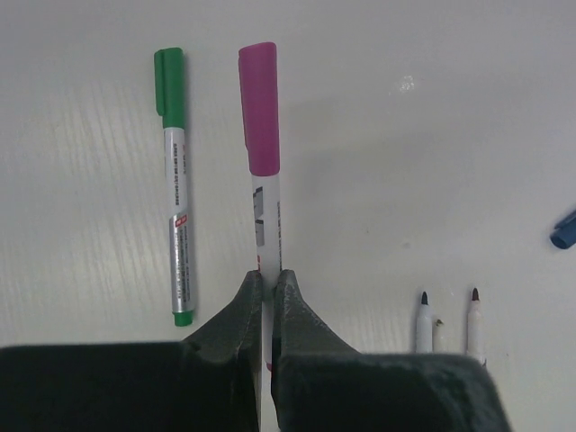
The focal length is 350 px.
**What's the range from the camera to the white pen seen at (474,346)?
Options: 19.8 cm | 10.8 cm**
19.8 cm

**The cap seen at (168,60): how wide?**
1.4 cm

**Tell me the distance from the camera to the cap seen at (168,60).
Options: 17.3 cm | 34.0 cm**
17.3 cm

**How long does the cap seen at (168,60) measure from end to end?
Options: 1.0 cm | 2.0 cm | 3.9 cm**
3.9 cm

